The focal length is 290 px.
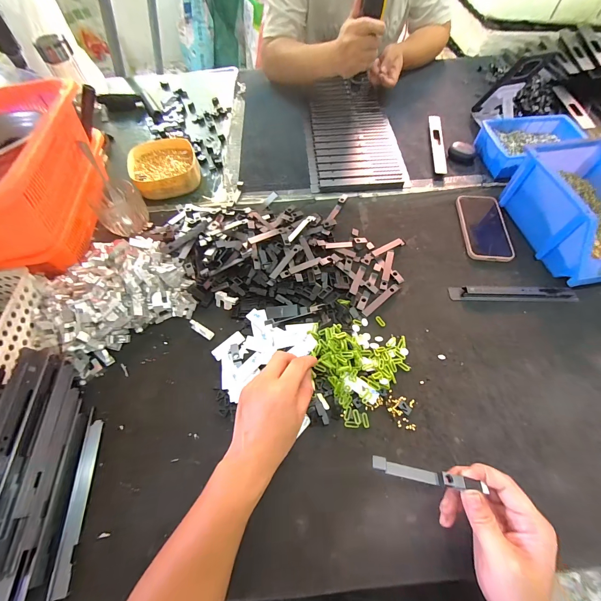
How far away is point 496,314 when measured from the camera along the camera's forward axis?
1.538 ft

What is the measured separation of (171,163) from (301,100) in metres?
0.396

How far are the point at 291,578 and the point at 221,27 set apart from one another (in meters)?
2.575

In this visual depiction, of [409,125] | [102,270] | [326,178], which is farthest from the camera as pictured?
[409,125]

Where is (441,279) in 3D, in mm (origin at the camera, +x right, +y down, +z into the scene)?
(248, -38, 508)

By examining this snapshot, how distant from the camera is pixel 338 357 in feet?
1.385

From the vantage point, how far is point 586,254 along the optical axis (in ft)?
1.430

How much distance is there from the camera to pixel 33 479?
1.092 ft

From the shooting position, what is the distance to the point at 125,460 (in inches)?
14.60

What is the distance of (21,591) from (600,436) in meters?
0.690

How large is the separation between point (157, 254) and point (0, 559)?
0.397 meters

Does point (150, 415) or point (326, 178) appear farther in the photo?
point (326, 178)

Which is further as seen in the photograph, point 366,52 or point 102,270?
point 366,52

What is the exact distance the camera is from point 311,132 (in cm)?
71.4

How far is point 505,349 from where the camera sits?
1.441 ft

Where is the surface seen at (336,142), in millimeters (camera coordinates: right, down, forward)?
(86, -375, 684)

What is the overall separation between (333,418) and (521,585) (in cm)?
22.3

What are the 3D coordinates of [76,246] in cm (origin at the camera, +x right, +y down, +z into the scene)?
(-39.3, -9.4, 50.7)

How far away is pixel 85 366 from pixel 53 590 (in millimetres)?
246

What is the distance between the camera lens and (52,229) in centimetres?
42.3

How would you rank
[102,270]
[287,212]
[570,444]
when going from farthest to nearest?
[287,212], [102,270], [570,444]

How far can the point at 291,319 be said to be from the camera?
18.13 inches

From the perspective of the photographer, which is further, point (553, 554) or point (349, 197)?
point (349, 197)
